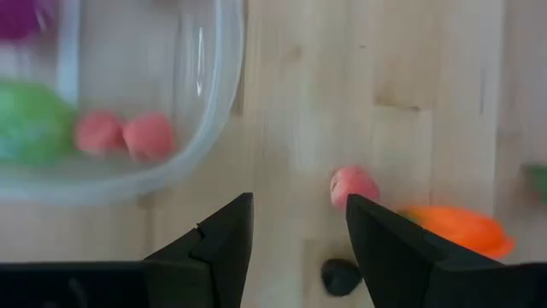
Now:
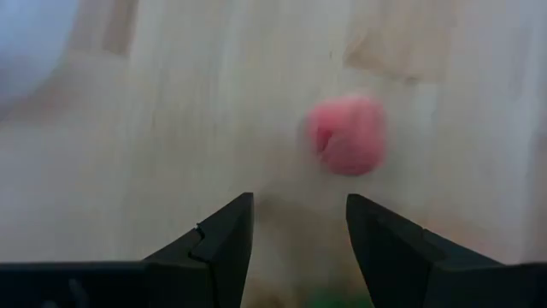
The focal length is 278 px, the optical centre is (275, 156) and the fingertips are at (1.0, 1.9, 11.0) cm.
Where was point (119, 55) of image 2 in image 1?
[237, 116]
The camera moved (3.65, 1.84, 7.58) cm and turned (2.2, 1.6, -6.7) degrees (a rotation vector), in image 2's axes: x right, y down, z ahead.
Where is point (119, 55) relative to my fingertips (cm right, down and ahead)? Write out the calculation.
In image 1: (237, 116)
Lens distortion: small
With the camera's turn undone = (237, 116) rotated by (-2.2, -1.6, 6.7) degrees = (234, 122)
Shift in x = 234 - 119 = 115 px
Pixels from centre = 234 - 275 = -41 px
Depth = (focal length * move right - pixels from centre * move ahead) / shift = (278 * 3.65 - (-41) * 7.58) / 115 = (1014.7 - (-310.78)) / 115 = 1325.48 / 115 = 11.5 cm
Right of the camera: about -6.6 cm
Down from the camera: about -4.3 cm
From the fingertips = (right, down, depth) - fingertips = (-6.6, -4.3, 11.5) - (1.0, 1.9, 11.0) = (-7.6, -6.2, 0.5) cm
If I closed now, would that point be between the fingertips? no
